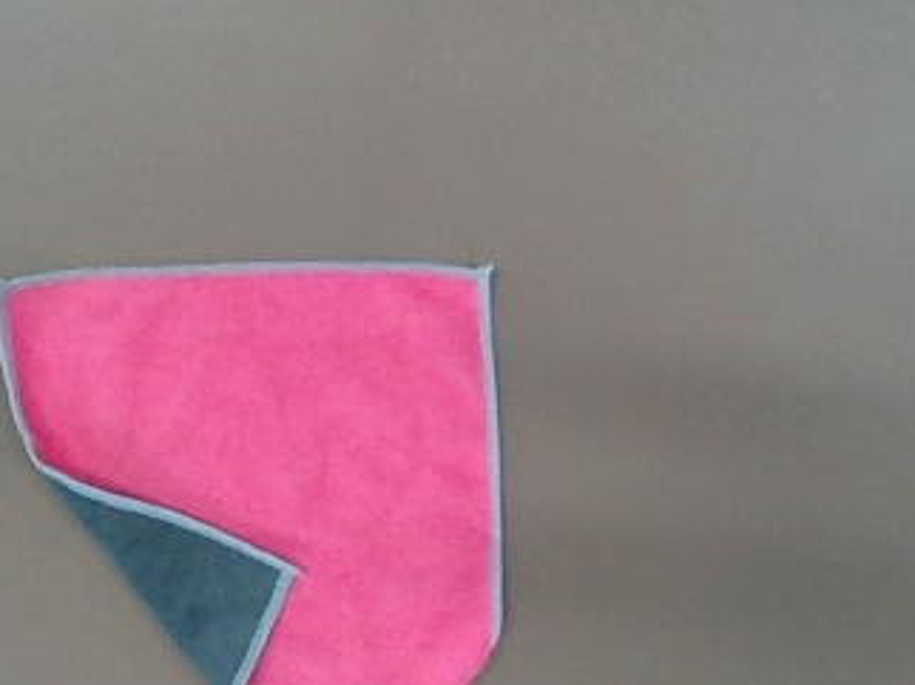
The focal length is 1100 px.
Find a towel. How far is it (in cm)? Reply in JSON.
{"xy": [268, 433], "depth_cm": 54.8}
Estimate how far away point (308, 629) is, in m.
0.574
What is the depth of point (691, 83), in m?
0.511
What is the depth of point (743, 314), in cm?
53.6
